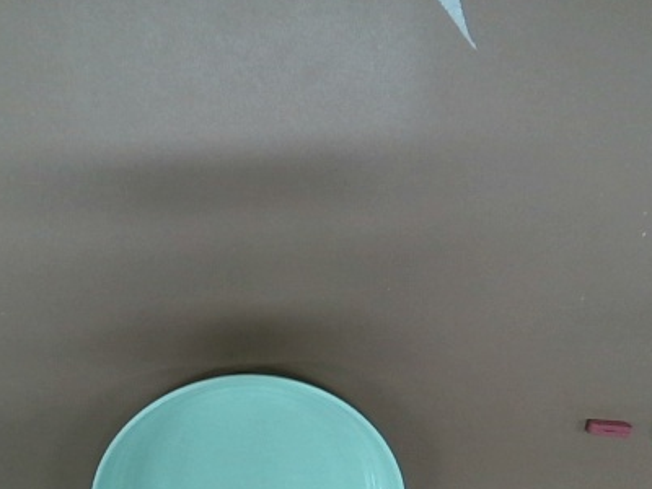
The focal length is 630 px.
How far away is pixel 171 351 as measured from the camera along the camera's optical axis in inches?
14.83

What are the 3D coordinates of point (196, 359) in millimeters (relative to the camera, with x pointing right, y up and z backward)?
(-80, -71, -380)

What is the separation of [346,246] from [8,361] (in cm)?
21.6

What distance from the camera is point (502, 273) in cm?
39.1

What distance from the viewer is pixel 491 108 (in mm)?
370

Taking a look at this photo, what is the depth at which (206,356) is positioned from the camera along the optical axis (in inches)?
14.95

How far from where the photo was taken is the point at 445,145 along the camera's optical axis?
0.371 meters

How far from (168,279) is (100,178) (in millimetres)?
69

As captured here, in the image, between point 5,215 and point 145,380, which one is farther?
point 145,380

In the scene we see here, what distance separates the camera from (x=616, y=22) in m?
0.369

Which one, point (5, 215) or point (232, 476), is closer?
point (5, 215)

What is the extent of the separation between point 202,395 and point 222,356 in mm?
27

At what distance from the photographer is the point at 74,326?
0.366 meters

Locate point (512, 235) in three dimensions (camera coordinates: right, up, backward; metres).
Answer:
(0.110, 0.005, -0.387)

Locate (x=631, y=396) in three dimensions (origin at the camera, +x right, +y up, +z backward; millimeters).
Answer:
(199, -100, -419)

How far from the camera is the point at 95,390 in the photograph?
14.80 inches

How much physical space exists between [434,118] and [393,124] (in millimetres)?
23

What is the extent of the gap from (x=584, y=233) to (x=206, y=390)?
0.809ft

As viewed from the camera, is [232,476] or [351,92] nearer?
[351,92]

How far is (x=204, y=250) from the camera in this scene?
0.367m

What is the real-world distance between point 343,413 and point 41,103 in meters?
0.247
